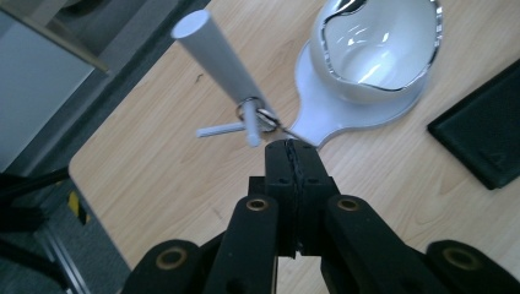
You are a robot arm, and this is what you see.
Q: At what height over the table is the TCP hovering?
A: Approximately 24 centimeters
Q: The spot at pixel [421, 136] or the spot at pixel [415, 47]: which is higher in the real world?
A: The spot at pixel [415, 47]
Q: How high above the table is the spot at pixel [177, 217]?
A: Approximately 0 centimeters
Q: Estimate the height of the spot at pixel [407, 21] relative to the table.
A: Approximately 5 centimeters
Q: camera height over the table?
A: Approximately 35 centimeters
